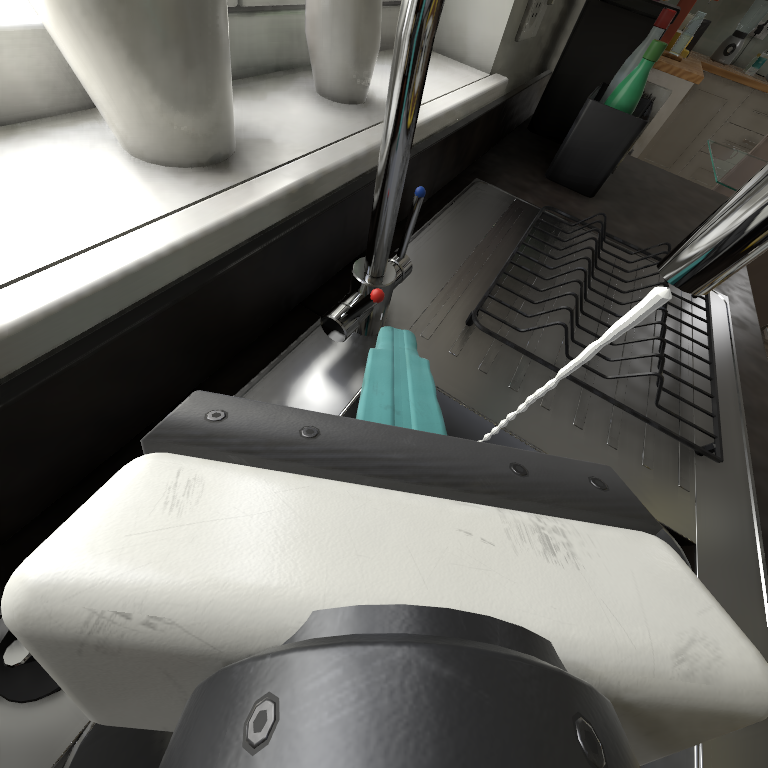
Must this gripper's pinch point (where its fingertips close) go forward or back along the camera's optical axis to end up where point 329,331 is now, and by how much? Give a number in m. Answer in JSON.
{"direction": "forward", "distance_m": 0.115}

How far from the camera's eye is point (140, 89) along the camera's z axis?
0.185m

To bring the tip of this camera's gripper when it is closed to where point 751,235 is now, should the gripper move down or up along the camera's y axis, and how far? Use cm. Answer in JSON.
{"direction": "up", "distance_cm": 2.8}

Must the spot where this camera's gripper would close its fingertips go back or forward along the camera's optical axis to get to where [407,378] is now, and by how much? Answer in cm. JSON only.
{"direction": "back", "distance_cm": 5.8}

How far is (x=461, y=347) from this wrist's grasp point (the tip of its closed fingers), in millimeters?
207

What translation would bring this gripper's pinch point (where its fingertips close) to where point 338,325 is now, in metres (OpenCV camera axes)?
(-0.049, -0.032, 0.100)

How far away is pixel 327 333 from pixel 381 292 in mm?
98

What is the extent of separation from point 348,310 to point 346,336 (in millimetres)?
30

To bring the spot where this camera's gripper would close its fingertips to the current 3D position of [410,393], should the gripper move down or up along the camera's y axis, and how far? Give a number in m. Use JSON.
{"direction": "down", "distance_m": 0.026}

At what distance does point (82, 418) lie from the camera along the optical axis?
0.683 ft

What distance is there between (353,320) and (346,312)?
0.070ft

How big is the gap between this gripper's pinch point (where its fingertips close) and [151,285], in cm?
15.3

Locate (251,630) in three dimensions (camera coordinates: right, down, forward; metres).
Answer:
(-0.016, 0.031, 0.038)

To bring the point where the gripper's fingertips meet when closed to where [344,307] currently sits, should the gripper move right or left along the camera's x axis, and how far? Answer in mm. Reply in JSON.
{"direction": "left", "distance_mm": 44}

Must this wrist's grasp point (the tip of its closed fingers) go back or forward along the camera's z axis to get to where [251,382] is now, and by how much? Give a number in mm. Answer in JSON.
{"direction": "forward", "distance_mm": 114}

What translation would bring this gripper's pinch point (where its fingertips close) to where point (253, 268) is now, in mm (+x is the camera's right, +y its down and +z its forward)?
(-123, -81, 86)

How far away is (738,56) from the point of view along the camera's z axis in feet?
8.899

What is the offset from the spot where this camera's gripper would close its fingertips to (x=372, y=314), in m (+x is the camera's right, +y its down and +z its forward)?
(-0.018, -0.052, 0.141)

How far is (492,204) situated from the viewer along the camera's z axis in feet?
1.896

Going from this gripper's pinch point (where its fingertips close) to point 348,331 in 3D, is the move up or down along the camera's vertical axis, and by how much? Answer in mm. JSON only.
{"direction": "up", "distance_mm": 28}
